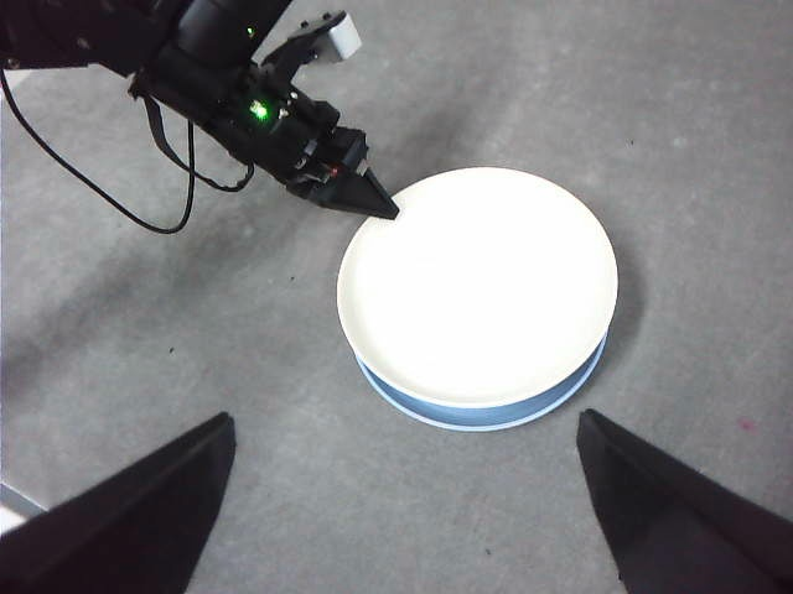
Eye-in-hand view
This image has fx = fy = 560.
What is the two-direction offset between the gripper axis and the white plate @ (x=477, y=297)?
right by 5.4 cm, down by 8.4 cm
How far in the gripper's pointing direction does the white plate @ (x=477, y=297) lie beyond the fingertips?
29.2 cm
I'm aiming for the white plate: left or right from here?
right
